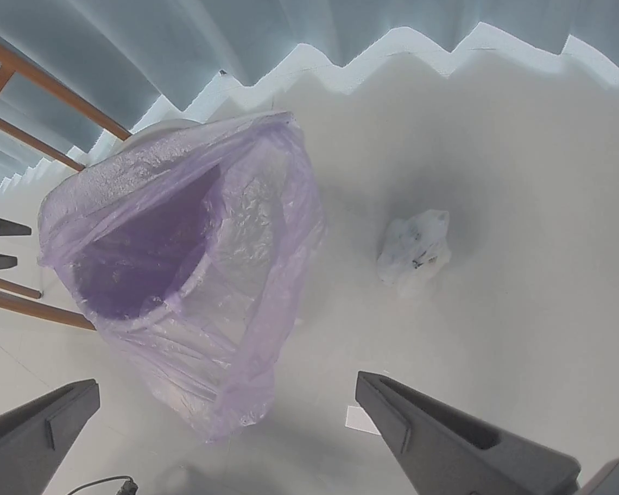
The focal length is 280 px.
How far away does the surface at (306, 353) sit from the point where this was shot in centimetres? Answer in a sentence.

That's 39.9 cm.

What depth would a depth sensor at the camera report for the surface at (224, 112) in centimetres? Tell me briefly.

Estimated at 59.6 cm.

Find the depth of the surface at (317, 42). Use centimetres. Tell me briefly.

Maybe 49.2 cm.

Please tell me the depth of the surface at (7, 404) as seen from the camera. Use centimetres. Answer in a sentence.

I'd estimate 50.0 cm.

